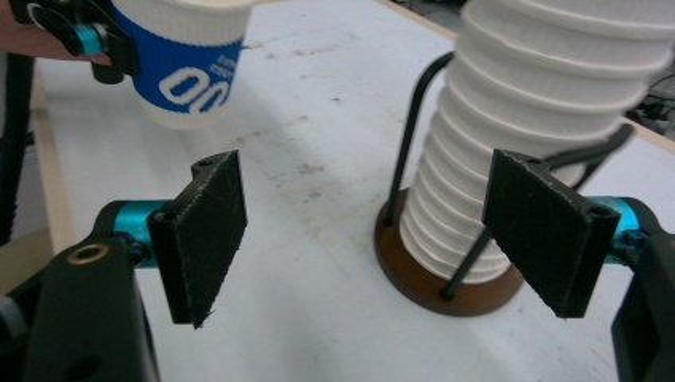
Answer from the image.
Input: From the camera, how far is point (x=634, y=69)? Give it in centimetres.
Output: About 11.7 cm.
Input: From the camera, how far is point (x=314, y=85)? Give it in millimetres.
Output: About 396 mm.
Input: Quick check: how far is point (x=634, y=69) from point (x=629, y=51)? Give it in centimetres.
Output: About 0.8 cm.
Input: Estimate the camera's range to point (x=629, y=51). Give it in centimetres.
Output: About 11.3 cm.
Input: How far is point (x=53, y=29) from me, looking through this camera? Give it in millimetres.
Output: About 183 mm.
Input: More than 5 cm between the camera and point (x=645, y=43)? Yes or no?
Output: Yes.
